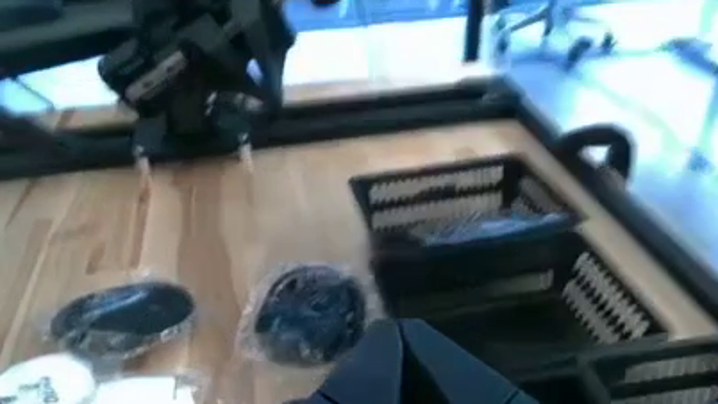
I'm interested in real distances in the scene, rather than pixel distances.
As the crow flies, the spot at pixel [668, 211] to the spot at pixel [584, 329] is 1844 millimeters.
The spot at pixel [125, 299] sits 421 millimeters from the camera.
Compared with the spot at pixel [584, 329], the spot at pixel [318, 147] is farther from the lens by 249 millimeters.
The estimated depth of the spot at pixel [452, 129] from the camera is 660 millimeters.
